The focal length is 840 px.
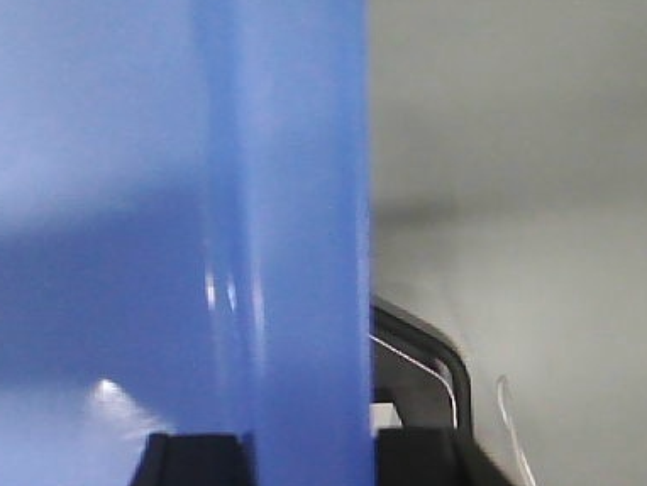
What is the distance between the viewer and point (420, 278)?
102.4 centimetres

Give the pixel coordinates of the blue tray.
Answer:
(287, 222)

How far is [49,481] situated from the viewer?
154 millimetres

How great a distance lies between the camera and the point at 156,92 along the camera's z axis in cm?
14.8

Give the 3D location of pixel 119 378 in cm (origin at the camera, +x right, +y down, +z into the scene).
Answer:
(-3.5, 2.4, 14.4)

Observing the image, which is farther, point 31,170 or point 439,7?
point 439,7

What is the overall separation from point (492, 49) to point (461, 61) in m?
0.037

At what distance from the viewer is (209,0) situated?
0.490ft

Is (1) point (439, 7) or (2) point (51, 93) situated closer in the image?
(2) point (51, 93)

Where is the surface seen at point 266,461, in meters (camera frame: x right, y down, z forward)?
(-0.007, 0.026, 0.098)

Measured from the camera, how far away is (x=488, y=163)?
1.009 metres

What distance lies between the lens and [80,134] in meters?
0.139

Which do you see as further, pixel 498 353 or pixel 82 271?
pixel 498 353

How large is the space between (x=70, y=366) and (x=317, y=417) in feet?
0.207

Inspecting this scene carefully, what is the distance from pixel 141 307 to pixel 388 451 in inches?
2.36

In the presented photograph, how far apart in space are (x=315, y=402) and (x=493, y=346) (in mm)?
944

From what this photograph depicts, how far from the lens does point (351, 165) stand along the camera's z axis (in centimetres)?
9.7

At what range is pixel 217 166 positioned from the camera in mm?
155
